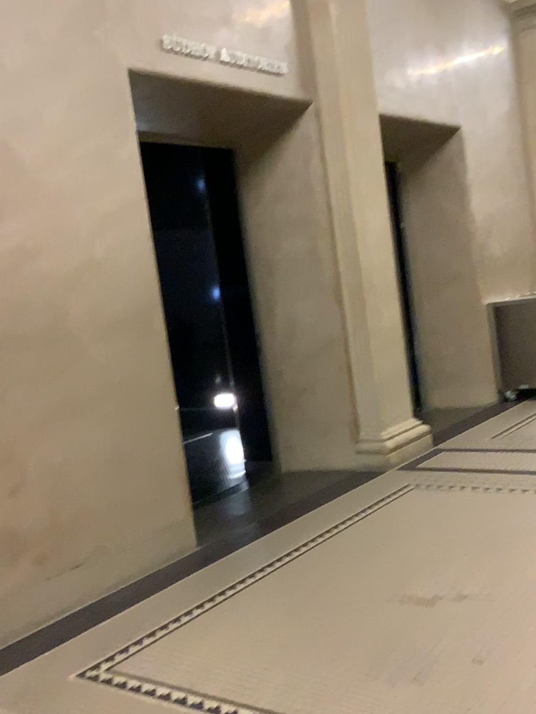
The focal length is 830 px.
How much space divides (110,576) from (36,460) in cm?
78

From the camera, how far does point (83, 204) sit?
4.28 meters

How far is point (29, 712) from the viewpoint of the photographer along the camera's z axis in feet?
9.88

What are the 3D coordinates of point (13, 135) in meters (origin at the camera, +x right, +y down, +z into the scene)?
(-1.21, -1.06, 3.95)

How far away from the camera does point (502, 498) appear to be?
192 inches

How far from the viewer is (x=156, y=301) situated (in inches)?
191

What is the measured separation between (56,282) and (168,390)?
96cm

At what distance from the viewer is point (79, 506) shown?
4.16 metres

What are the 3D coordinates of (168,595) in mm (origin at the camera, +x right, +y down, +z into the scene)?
(-485, 1168, 4040)

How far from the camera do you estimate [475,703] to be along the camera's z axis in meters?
2.67

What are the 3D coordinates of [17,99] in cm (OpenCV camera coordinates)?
(-120, -124, 398)

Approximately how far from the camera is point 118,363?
4422 mm

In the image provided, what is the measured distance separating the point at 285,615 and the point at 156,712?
0.88 meters

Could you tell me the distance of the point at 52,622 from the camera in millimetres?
3935

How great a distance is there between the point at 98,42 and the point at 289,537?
291 centimetres

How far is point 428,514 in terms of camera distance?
4.77 m
